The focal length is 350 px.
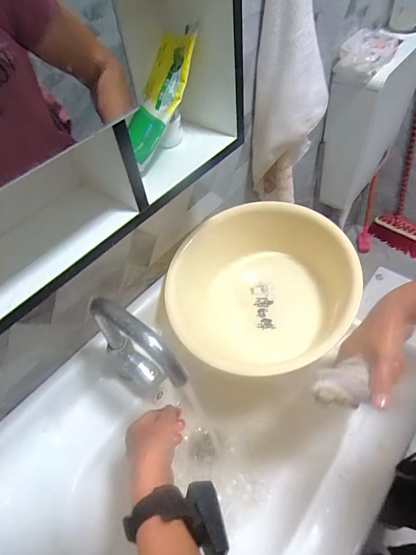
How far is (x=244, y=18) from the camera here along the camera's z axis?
52.4 centimetres

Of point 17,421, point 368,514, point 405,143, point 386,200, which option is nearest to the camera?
point 368,514

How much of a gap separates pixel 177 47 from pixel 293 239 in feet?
1.208

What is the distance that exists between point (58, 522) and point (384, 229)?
1.677 meters

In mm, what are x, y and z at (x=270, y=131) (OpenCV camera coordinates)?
(114, -266, 637)

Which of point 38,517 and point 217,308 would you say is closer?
point 38,517

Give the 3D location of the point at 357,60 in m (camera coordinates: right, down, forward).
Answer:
(0.337, -0.490, 0.788)

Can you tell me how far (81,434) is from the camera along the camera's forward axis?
1.822 ft

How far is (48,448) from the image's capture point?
534 millimetres

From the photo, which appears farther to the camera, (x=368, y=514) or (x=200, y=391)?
(x=200, y=391)

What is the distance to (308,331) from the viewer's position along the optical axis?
2.046ft

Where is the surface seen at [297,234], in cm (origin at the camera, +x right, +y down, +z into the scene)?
(16.6, -8.0, 64.3)

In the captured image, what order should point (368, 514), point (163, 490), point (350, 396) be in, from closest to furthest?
1. point (163, 490)
2. point (350, 396)
3. point (368, 514)

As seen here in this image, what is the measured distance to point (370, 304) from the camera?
58.27 inches

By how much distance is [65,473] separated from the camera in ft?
1.716

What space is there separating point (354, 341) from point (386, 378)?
6.1cm

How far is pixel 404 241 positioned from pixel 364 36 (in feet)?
3.475

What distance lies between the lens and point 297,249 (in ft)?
2.170

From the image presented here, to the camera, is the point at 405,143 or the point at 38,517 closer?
the point at 38,517

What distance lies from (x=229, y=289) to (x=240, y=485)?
33.4 cm

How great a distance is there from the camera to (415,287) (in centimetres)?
41.7

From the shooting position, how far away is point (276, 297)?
661mm

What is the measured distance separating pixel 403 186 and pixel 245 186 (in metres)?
1.151
